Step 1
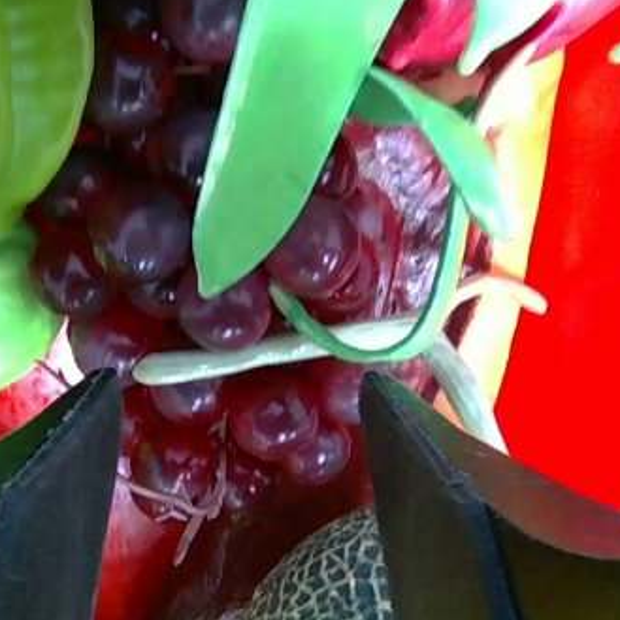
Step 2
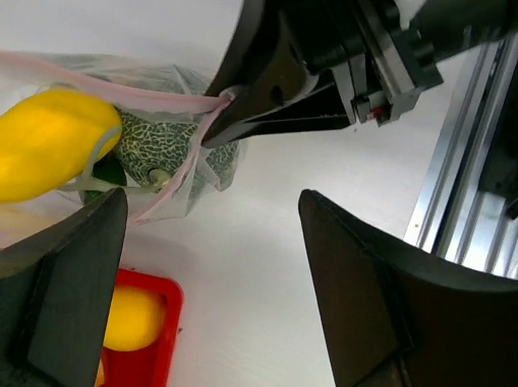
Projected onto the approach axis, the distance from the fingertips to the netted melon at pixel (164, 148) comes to 110 mm.
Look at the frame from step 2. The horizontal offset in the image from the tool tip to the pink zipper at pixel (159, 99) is 29 mm to the left.
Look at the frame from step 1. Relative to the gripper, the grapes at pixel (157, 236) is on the left.
